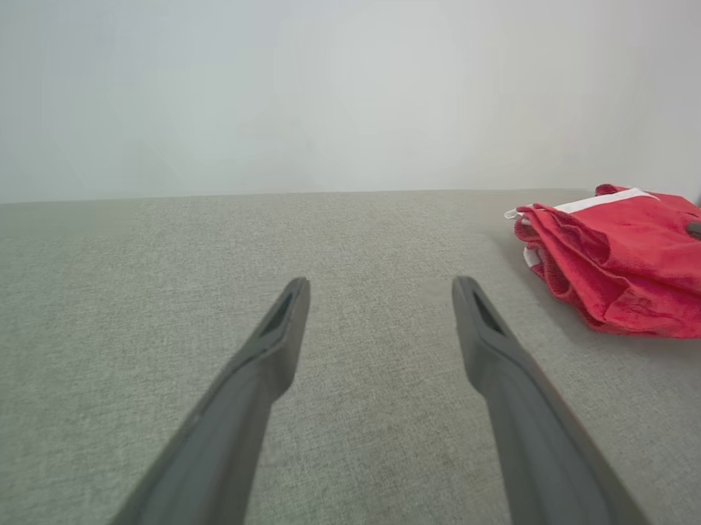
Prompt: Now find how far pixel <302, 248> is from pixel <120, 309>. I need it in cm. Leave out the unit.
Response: 12.4

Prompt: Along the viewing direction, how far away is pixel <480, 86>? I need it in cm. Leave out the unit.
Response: 61.3

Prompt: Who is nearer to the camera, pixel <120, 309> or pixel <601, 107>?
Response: pixel <120, 309>

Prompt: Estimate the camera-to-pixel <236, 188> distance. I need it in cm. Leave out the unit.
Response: 58.5

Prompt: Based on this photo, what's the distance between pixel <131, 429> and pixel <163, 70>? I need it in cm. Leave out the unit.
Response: 48.6

